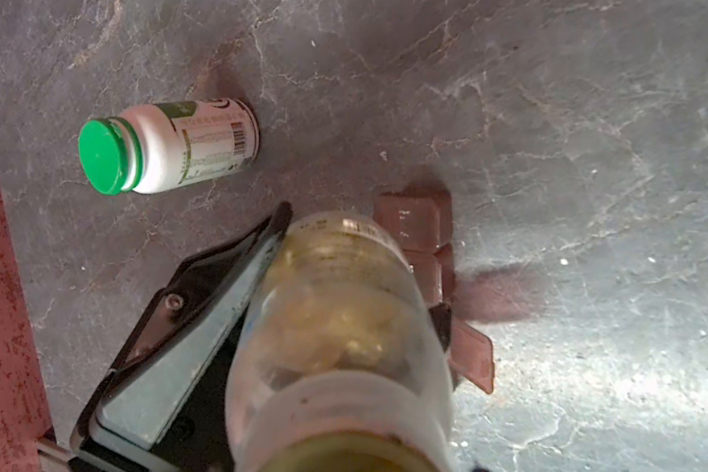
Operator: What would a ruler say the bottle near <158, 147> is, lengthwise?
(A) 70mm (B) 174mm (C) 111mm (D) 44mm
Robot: (C) 111mm
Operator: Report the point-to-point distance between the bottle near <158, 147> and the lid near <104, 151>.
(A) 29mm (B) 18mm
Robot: (A) 29mm
